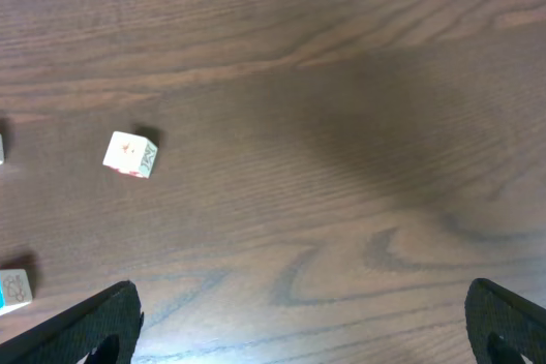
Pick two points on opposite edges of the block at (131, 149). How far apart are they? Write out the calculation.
True size ≈ 3.3 cm
Edge pixels: (125, 172), (136, 136)
Apparent size = √((136 - 125)² + (172 - 136)²) = 38 px
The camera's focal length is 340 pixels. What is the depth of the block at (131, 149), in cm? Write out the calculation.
Depth = focal length × true size / apparent size = 340 × 3.3 / 38 = 29.5 cm
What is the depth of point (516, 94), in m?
0.355
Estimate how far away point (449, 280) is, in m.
0.311
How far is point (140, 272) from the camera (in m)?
0.293
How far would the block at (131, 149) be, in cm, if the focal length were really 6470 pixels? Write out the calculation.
Depth = focal length × true size / apparent size = 6470 × 3.3 / 38 = 561.9 cm
